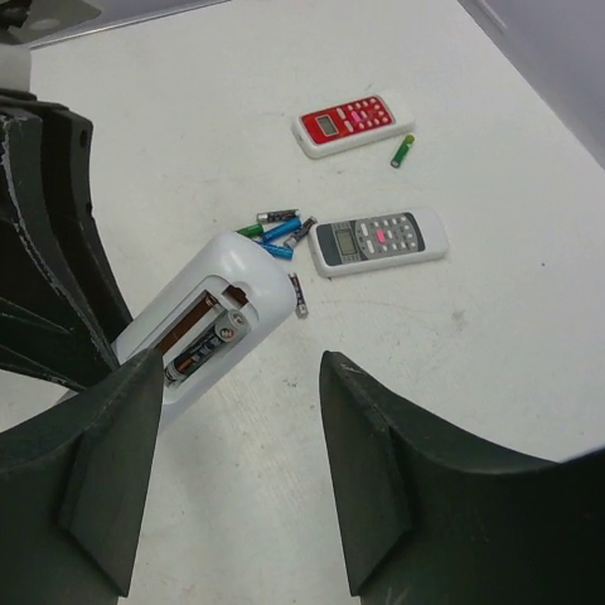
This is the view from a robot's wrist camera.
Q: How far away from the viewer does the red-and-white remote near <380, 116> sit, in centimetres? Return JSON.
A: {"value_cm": 53.8}
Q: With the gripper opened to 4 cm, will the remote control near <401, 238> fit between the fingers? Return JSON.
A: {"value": false}
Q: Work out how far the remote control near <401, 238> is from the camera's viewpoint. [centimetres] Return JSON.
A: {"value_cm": 47.7}
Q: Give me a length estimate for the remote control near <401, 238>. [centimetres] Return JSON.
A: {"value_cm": 13.3}
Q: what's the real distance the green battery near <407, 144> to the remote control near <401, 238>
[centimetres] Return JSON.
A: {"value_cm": 12.6}
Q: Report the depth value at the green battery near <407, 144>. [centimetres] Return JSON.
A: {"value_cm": 53.4}
